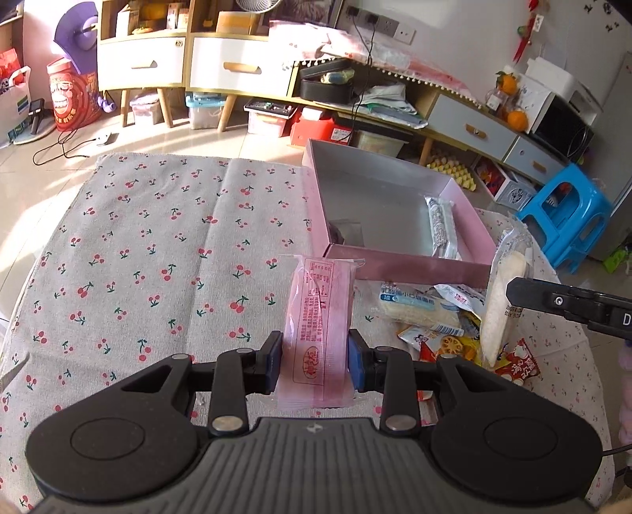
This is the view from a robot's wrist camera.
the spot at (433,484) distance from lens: 4.0 centimeters
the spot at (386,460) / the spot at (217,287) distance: 23.1 centimeters
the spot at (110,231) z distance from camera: 25.9 centimeters
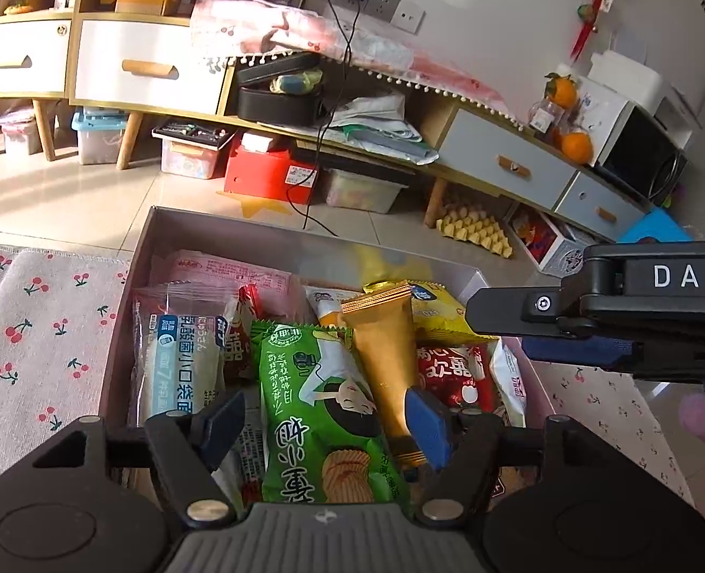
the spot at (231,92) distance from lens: 78.2 centimeters
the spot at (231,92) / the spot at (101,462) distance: 88.3 centimeters
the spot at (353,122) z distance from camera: 87.9 centimeters
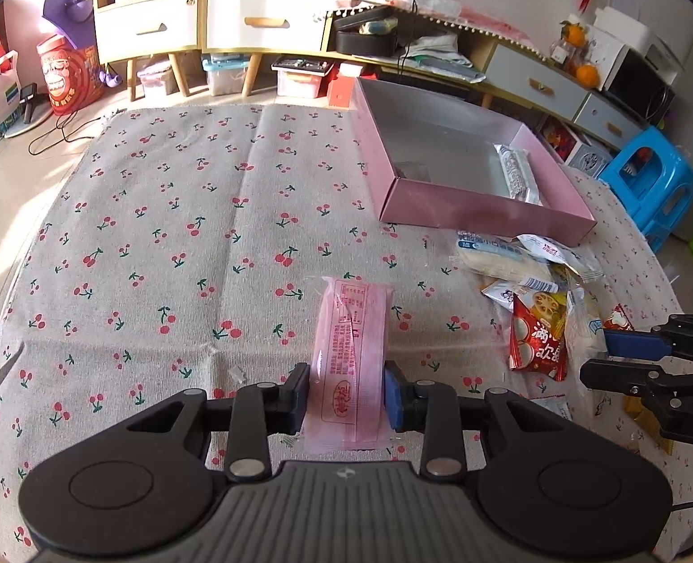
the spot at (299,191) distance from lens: 26.9 centimeters
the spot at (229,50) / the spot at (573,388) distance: 114.7 centimeters
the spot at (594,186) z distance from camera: 43.3 centimeters
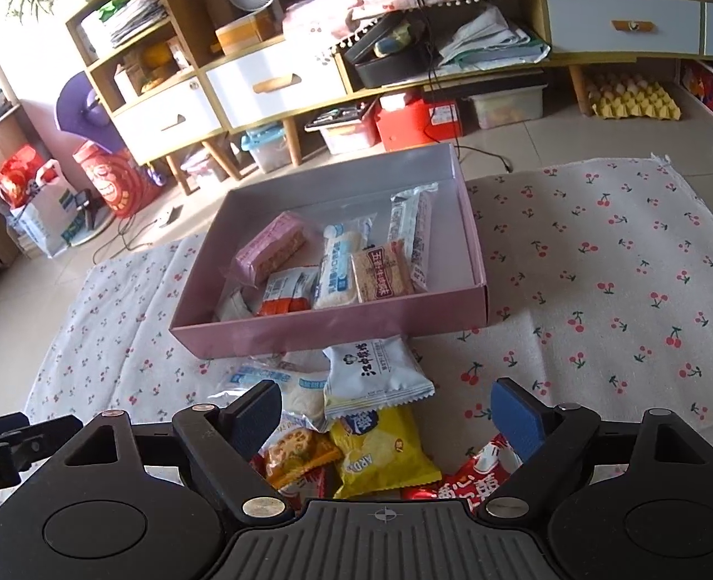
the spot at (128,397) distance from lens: 34.5 centimeters
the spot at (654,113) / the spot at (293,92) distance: 101.9 centimeters
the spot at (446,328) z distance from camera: 29.0 centimeters
